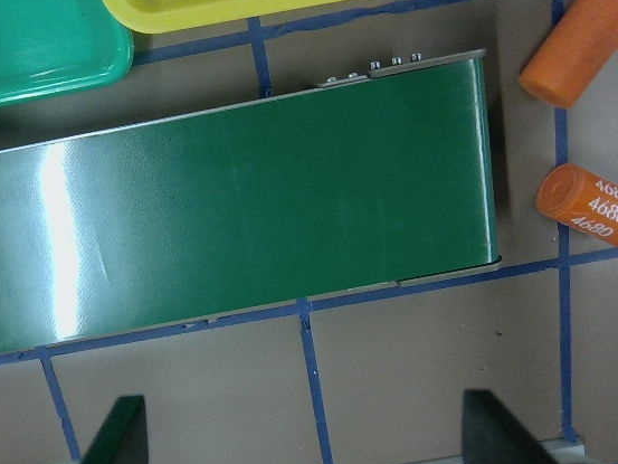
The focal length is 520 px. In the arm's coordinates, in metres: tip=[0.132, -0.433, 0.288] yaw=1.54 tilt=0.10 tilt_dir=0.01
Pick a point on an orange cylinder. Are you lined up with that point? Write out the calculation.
Orange cylinder: at (574, 197)
Where the gripper would land: (277, 231)
Error right in the picture ~ 0.240 m
Error up in the picture ~ 0.012 m
Picture right, in the arm's axes = (cos(yaw), sin(yaw)) = (cos(1.54), sin(1.54)) = (0.031, 1.000)
Picture up, in the arm's axes = (-sin(yaw), cos(yaw)) = (-1.000, 0.031)
Move = error right * picture right + error up * picture up = 0.240 * (0.031, 1.000) + 0.012 * (-1.000, 0.031) = (-0.005, 0.240) m
Goal = tip + move = (0.132, -0.433) + (-0.005, 0.240) = (0.127, -0.193) m
Length of the move = sqrt((-0.005)**2 + 0.240**2) = 0.240 m
Lined up (within 0.02 m)? 0.240 >= 0.02, so no
